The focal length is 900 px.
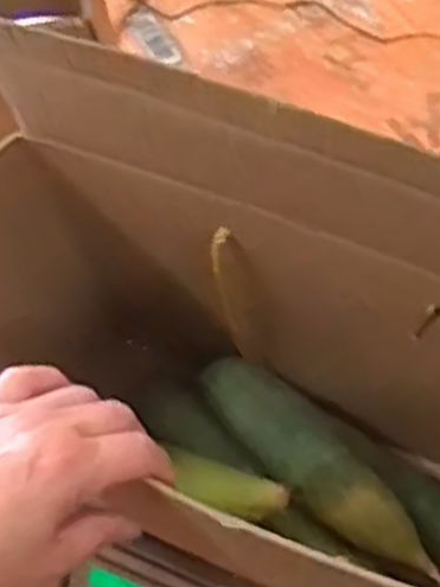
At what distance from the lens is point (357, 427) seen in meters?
0.65

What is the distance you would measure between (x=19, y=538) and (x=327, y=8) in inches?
33.81

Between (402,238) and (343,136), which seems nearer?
(343,136)

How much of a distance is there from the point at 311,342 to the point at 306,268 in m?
0.09

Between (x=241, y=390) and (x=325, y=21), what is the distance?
0.60 meters

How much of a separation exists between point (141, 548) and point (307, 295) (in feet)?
0.86

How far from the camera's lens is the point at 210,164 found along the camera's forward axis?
435mm

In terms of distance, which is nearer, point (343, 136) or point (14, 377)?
point (343, 136)

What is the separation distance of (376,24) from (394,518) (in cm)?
68.1

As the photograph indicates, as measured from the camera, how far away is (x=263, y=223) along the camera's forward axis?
472 mm

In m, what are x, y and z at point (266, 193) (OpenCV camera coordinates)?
(0.023, -0.048, 0.442)

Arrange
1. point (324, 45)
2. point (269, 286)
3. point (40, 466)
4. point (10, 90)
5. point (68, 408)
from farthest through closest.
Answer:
point (324, 45)
point (269, 286)
point (10, 90)
point (68, 408)
point (40, 466)

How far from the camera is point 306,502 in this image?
0.56m

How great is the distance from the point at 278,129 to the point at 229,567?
351mm

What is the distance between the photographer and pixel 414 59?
101.8 cm

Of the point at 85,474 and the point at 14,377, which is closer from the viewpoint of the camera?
the point at 85,474

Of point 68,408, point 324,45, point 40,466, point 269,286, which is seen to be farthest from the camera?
point 324,45

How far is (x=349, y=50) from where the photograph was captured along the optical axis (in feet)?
3.44

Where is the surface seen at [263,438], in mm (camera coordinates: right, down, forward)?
(29, 96, 591)

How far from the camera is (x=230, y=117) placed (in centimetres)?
39.0

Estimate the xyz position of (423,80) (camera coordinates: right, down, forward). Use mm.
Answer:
(224, -233, 991)

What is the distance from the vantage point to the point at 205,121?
40.0 centimetres

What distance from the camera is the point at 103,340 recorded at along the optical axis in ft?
2.39
